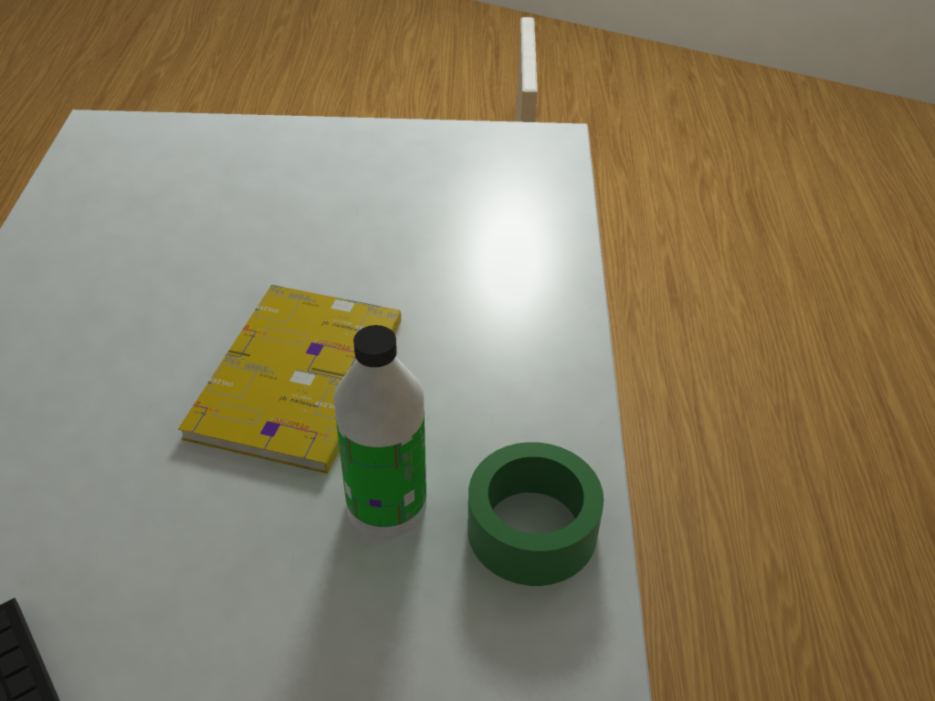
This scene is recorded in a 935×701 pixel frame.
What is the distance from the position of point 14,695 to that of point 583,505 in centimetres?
43.2

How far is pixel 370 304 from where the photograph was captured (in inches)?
38.63

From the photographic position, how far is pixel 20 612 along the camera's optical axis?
732 mm

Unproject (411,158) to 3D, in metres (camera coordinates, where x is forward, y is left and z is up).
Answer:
(1.196, 0.069, 0.235)

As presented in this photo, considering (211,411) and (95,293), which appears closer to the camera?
(211,411)

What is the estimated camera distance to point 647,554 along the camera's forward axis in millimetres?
1570

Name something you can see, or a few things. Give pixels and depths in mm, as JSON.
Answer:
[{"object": "bottle", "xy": [382, 437], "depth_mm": 711}]

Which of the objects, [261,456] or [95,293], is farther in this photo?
[95,293]

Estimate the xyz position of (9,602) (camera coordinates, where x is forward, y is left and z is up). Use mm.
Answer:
(735, 345, -190)

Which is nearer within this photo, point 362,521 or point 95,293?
point 362,521

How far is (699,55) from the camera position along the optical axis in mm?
2770

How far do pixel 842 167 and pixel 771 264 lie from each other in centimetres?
45.4

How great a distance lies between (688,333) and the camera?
1943mm

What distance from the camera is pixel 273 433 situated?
858 millimetres

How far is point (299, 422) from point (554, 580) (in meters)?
0.27

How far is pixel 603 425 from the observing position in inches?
35.01

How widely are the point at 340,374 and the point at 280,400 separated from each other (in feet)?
0.20

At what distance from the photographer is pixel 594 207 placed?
1129mm
